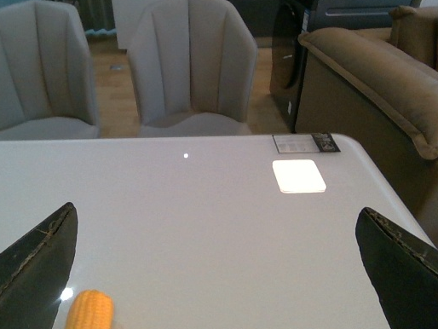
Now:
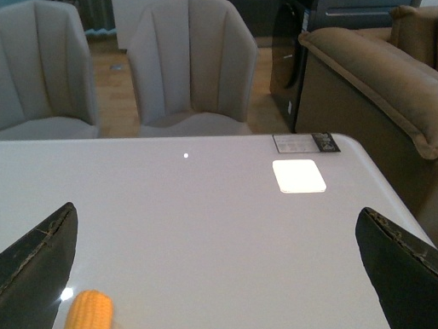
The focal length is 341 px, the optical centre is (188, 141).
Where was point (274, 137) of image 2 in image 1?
[274, 137]
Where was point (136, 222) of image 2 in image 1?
[137, 221]
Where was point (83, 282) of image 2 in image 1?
[84, 282]
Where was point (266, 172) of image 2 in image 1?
[266, 172]
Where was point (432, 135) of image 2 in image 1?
[432, 135]
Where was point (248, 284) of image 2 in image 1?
[248, 283]
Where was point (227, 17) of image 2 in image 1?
[227, 17]
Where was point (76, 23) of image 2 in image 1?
[76, 23]
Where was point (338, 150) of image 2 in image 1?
[338, 150]
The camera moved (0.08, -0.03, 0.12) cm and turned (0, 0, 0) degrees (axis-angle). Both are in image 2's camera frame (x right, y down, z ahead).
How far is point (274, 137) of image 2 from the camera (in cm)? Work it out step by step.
Match in image 1: (274, 137)
Lens distortion: small
With the camera's turn undone = (274, 137) rotated by (0, 0, 0) degrees = (274, 137)
Parallax in x = 274 - 274 = 0 px, too small to triangulate
Depth ~ 79.6 cm
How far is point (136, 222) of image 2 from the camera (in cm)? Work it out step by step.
Match in image 1: (137, 221)
Lens distortion: small
With the camera's turn undone = (137, 221) rotated by (0, 0, 0) degrees = (137, 221)
Parallax in x = 137 - 136 = 1 px, too small to triangulate
Depth ~ 58.0 cm
